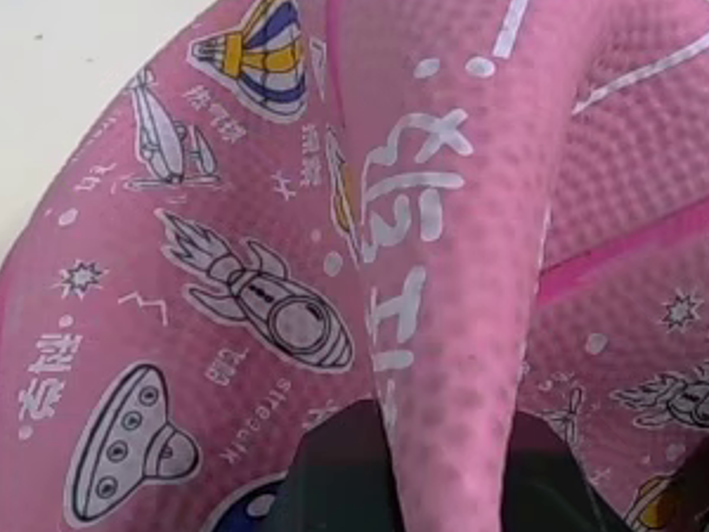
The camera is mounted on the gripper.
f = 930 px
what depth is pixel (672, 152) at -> Pixel (672, 152) sits about 4.1 inches away.
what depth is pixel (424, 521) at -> Pixel (424, 521) sits about 2.5 inches away.
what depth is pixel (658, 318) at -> Pixel (658, 318) sits about 4.6 inches away.
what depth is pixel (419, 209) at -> Pixel (419, 209) sits about 2.9 inches away.
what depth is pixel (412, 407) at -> Pixel (412, 407) sits about 2.6 inches away.
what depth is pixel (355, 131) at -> Pixel (355, 131) sits about 3.4 inches away.
